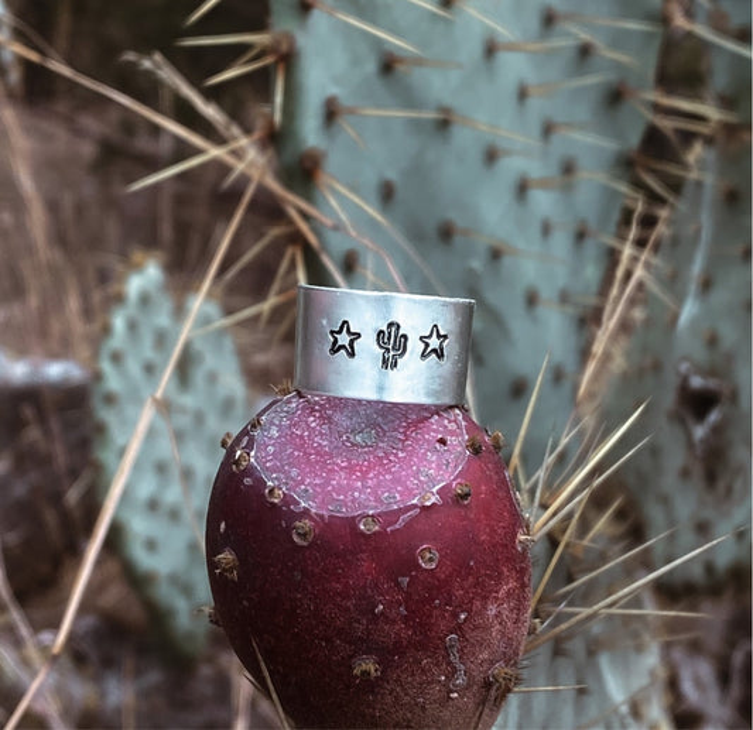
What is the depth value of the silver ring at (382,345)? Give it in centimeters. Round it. 19 centimeters
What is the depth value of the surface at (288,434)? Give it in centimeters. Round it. 20 centimeters
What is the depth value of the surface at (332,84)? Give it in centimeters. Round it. 29 centimeters
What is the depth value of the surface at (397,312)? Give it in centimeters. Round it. 19 centimeters
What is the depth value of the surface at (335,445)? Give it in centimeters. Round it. 19 centimeters
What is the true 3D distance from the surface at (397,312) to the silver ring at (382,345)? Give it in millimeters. 4 millimeters
